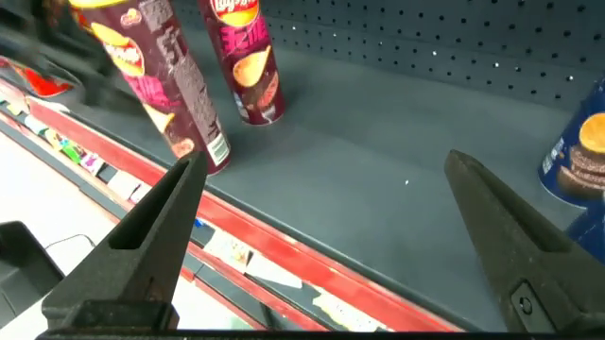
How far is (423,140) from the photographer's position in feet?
1.167

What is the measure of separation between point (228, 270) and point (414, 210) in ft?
1.839

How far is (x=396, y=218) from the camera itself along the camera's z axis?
0.973ft

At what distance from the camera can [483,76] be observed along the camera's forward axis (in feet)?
1.268

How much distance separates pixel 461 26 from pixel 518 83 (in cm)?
9.6

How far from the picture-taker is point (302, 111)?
415 mm

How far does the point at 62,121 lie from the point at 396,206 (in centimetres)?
53.5

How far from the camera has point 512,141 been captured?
0.341 meters

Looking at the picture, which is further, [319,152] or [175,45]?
[319,152]

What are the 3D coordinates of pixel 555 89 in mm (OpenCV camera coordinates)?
(288, -96, 353)

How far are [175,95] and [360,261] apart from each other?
8.57 inches

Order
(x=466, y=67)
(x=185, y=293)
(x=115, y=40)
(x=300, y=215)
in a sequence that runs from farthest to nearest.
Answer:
(x=185, y=293) → (x=466, y=67) → (x=300, y=215) → (x=115, y=40)

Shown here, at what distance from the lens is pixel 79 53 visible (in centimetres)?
36.1

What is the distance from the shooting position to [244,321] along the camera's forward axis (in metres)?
1.068

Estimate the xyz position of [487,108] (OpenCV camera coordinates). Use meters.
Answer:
(0.227, -0.079, 0.378)

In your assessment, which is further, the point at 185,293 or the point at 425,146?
the point at 185,293

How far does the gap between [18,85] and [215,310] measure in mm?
882

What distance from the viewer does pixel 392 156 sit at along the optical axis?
1.137 ft

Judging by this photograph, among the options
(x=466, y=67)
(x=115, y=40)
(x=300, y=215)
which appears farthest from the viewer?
(x=466, y=67)

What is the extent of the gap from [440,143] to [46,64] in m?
0.459

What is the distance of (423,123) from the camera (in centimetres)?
37.4

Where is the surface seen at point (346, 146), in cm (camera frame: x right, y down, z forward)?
(5.3, -3.0, 36.4)

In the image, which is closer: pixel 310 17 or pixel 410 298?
pixel 410 298
